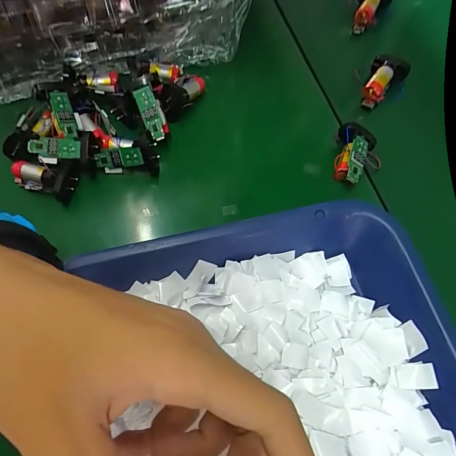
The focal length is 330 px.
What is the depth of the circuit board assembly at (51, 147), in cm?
27.1
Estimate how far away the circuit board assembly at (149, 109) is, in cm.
28.0
